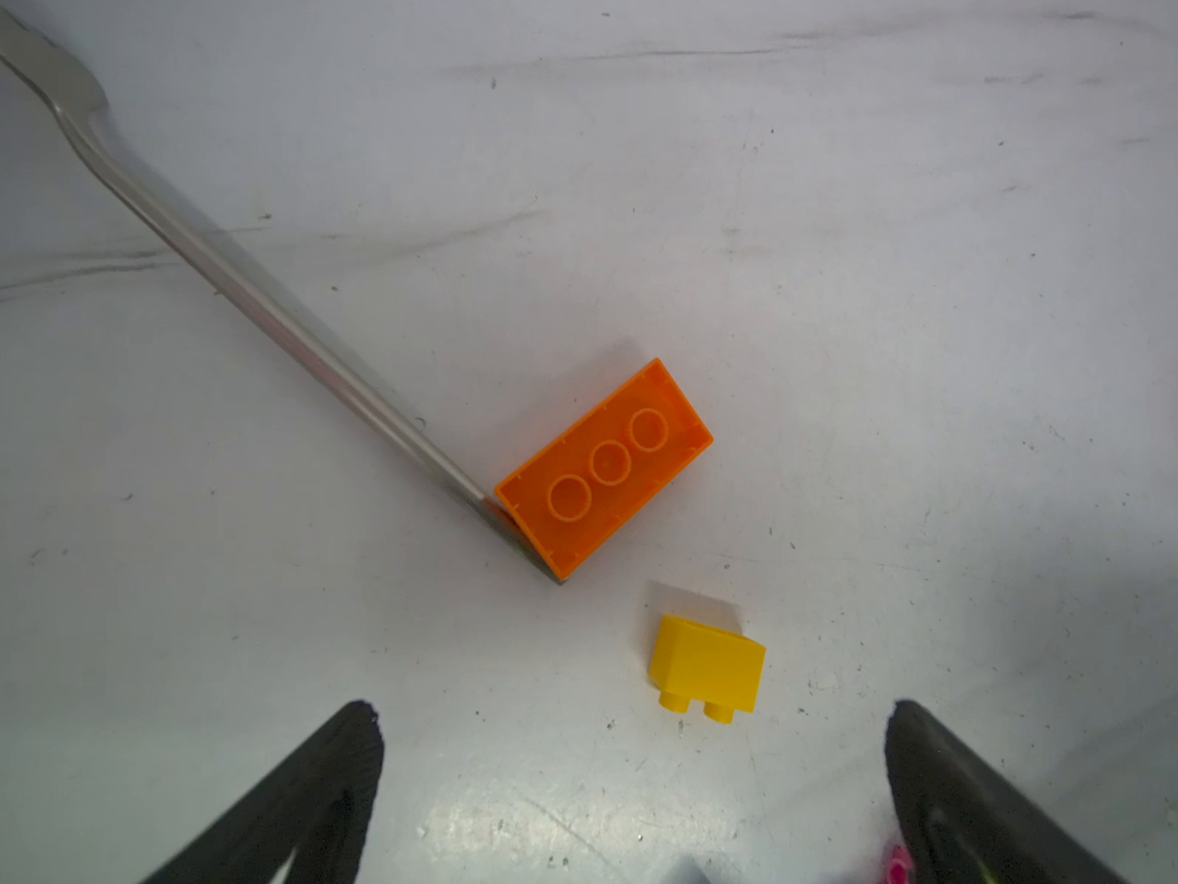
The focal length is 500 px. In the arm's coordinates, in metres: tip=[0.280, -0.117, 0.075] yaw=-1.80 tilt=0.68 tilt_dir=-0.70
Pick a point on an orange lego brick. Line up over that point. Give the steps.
Orange lego brick: at (601, 471)
Where the gripper would land: (559, 642)
Offset right in the image ≈ 0.010 m
Offset up in the image ≈ 0.049 m
Image right, in the arm's axes = (cos(yaw), sin(yaw)) = (cos(-1.80), sin(-1.80)) = (-0.227, -0.974)
Image up, in the arm's axes = (-sin(yaw), cos(yaw)) = (0.974, -0.227)
Move = offset right * image right + offset up * image up = 0.010 * (-0.227, -0.974) + 0.049 * (0.974, -0.227) = (0.045, -0.021) m
New position = tip + move = (0.280, -0.117) + (0.045, -0.021) = (0.325, -0.138) m
Length of the move = sqrt(0.045^2 + (-0.021)^2) = 0.050 m
Lined up already (within 0.02 m)? 0.050 >= 0.02, so no
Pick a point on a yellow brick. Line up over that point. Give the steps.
Yellow brick: at (705, 666)
Where the gripper would land: (559, 642)
Offset right in the image ≈ 0.041 m
Offset up in the image ≈ -0.007 m
Image right, in the arm's axes = (cos(yaw), sin(yaw)) = (cos(-1.80), sin(-1.80)) = (-0.227, -0.974)
Image up, in the arm's axes = (-sin(yaw), cos(yaw)) = (0.974, -0.227)
Move = offset right * image right + offset up * image up = 0.041 * (-0.227, -0.974) + (-0.007) * (0.974, -0.227) = (-0.016, -0.038) m
New position = tip + move = (0.280, -0.117) + (-0.016, -0.038) = (0.264, -0.155) m
Length of the move = sqrt((-0.016)^2 + (-0.038)^2) = 0.041 m
Lined up already (within 0.02 m)? 0.041 >= 0.02, so no
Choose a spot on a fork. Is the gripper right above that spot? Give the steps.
Fork: at (53, 73)
Where the gripper would land: (559, 642)
Offset right in the image ≈ -0.132 m
Offset up in the image ≈ 0.141 m
Image right, in the arm's axes = (cos(yaw), sin(yaw)) = (cos(-1.80), sin(-1.80)) = (-0.227, -0.974)
Image up, in the arm's axes = (-sin(yaw), cos(yaw)) = (0.974, -0.227)
Move = offset right * image right + offset up * image up = -0.132 * (-0.227, -0.974) + 0.141 * (0.974, -0.227) = (0.167, 0.097) m
New position = tip + move = (0.280, -0.117) + (0.167, 0.097) = (0.447, -0.020) m
Length of the move = sqrt(0.167^2 + 0.097^2) = 0.193 m
Lined up (within 0.02 m)? 0.193 >= 0.02, so no
